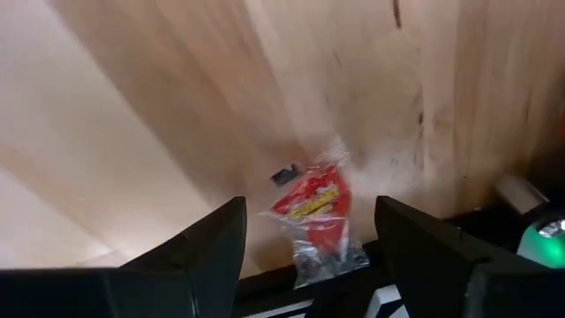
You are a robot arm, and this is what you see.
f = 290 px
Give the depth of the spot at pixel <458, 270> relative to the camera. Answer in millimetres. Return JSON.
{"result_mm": 62}
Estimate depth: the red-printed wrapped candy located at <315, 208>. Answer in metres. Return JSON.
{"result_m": 0.120}
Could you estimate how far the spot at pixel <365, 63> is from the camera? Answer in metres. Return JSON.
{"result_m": 0.086}
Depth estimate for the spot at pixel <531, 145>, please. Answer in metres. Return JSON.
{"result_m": 0.115}
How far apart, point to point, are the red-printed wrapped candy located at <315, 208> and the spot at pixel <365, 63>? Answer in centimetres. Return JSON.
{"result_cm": 6.1}
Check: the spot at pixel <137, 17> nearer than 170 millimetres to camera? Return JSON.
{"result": true}
